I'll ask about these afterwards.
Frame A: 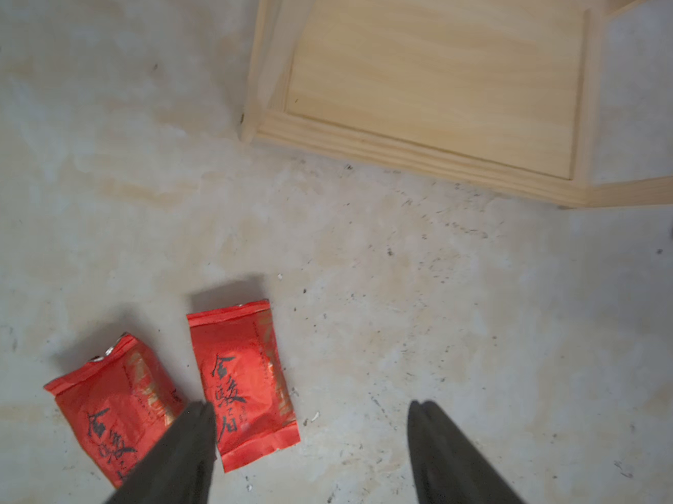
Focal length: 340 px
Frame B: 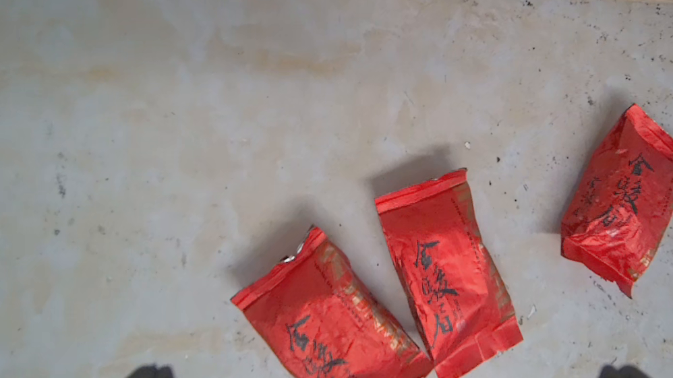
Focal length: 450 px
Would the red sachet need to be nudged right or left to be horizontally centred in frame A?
Right.
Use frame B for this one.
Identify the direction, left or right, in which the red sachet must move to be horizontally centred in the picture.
Left.
